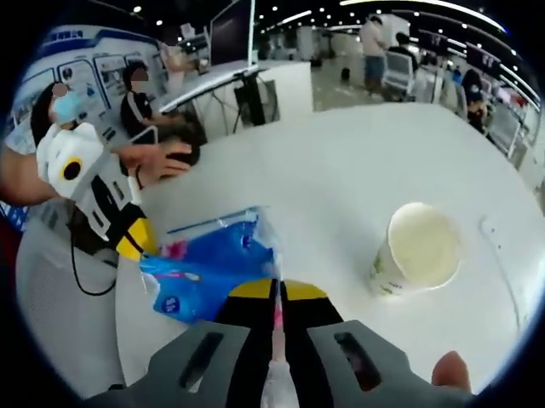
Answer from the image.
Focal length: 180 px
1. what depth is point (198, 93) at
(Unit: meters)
Somewhere near 0.332 meters.
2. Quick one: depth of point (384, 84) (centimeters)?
I'd estimate 181.7 centimeters.
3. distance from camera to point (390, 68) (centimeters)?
Estimated at 155.6 centimeters.
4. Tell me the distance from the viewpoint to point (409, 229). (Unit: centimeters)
11.7 centimeters or so.
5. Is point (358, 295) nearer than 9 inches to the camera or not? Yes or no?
yes
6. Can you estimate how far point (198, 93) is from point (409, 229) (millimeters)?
Close to 447 millimeters.
